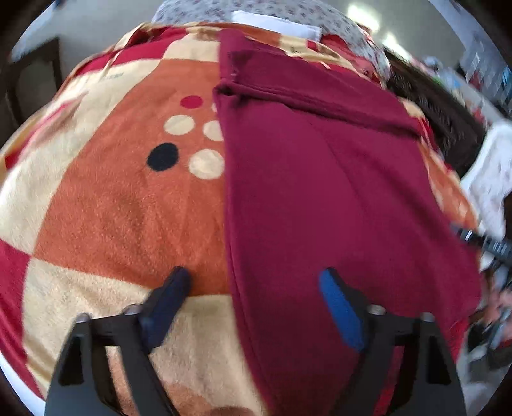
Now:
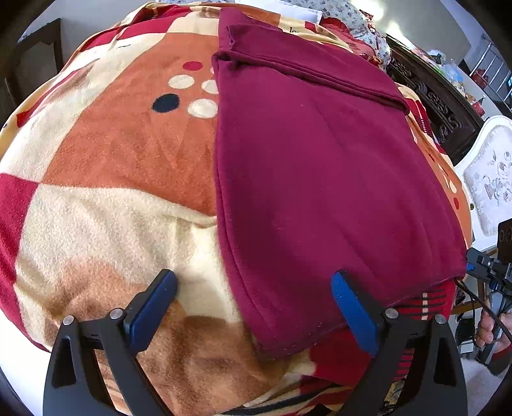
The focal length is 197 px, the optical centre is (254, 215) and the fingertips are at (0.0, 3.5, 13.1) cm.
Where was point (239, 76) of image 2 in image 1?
[244, 115]
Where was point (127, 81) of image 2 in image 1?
[118, 124]
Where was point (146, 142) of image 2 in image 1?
[144, 217]
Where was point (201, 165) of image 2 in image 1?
[211, 249]
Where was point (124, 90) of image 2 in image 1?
[114, 137]
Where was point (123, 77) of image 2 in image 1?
[113, 119]
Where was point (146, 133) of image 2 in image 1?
[142, 202]
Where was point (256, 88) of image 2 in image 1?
[263, 130]
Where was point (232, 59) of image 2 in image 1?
[235, 93]
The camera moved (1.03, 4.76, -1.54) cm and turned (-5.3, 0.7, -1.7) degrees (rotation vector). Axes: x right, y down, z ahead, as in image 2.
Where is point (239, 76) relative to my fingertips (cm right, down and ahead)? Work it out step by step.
Match in image 1: (244, 115)
Lens distortion: too large to triangulate
Depth by eye ≈ 19.9 cm
Right of the camera ≈ -1.9 cm
Down from the camera ≈ -17.2 cm
From the fingertips = (right, down, depth) − fingertips = (-1.9, -17.2, 19.9) − (0.0, 3.5, 13.1) = (-1.9, -20.7, 6.8) cm
Between the fingers? no
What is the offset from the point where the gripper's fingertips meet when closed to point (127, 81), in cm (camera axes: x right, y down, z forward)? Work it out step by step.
Match in image 1: (118, 124)
Lens distortion: too large to triangulate
Depth by eye ≈ 15.6 cm
Right of the camera ≈ -15.2 cm
Down from the camera ≈ -16.1 cm
From the fingertips = (right, down, depth) − fingertips = (-15.2, -16.1, 15.6) − (0.0, 3.5, 13.1) = (-15.2, -19.6, 2.5) cm
Between the fingers? no
